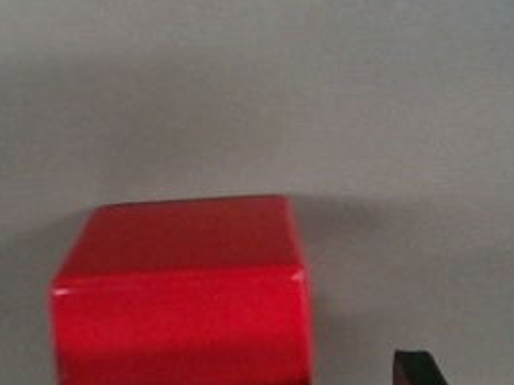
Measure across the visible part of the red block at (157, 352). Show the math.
Actual span: about 4.8 cm
Edges: (57, 359), (309, 343)
Apparent span = sqrt((309 - 57)^2 + (359 - 343)^2) = 253 px
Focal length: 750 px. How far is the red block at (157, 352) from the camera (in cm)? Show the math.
Depth = focal length * actual span / apparent span = 750 * 4.8 / 253 = 14.2 cm
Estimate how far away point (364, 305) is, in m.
0.187
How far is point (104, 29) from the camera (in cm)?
17.7
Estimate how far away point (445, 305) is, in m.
0.187
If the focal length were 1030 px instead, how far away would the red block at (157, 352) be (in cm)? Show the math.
Depth = focal length * actual span / apparent span = 1030 * 4.8 / 253 = 19.5 cm
